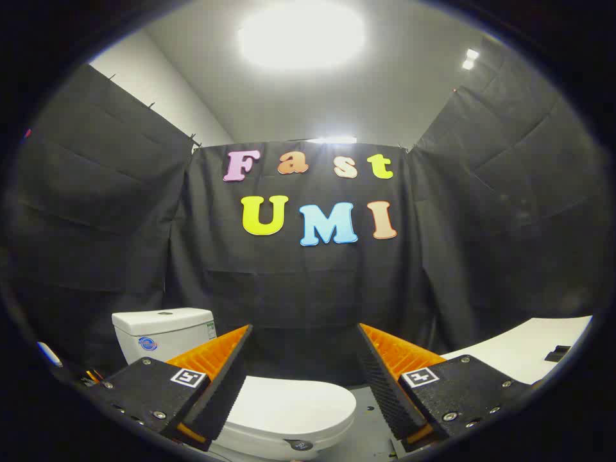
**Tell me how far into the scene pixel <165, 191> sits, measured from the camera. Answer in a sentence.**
The camera sees pixel <165, 191> at a depth of 139.5 cm.

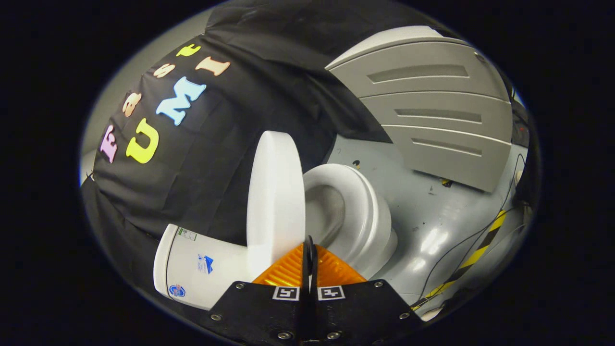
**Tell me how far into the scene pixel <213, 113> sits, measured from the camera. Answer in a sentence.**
The camera sees pixel <213, 113> at a depth of 79.9 cm.

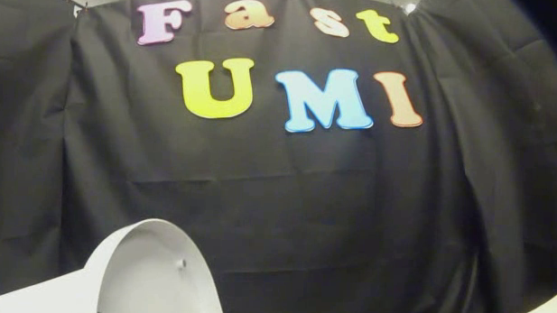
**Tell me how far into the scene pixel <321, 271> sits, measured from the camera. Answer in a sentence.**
The camera sees pixel <321, 271> at a depth of 101.7 cm.

